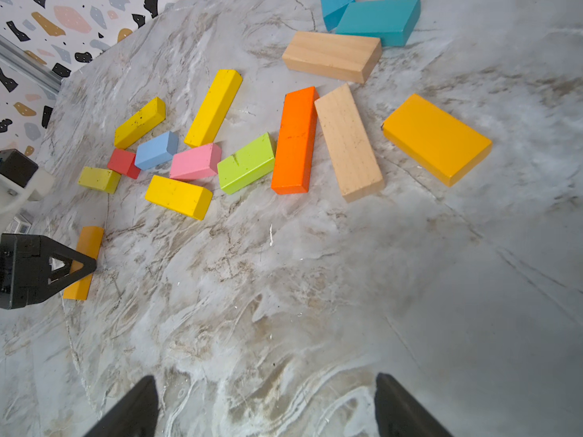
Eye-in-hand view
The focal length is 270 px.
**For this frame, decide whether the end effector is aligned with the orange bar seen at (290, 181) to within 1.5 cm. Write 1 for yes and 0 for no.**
0

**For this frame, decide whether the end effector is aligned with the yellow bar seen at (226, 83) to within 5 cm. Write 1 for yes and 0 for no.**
0

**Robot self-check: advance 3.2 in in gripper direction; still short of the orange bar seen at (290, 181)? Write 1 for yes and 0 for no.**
1

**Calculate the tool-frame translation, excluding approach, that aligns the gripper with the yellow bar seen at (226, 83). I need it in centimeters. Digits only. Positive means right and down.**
(-4.8, -9.7)

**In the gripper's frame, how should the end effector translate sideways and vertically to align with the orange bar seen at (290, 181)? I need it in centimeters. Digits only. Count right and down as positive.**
(1.7, -2.8)

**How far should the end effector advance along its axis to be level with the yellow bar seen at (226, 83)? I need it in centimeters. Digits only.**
27.2

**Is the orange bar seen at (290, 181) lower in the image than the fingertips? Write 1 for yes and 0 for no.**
0

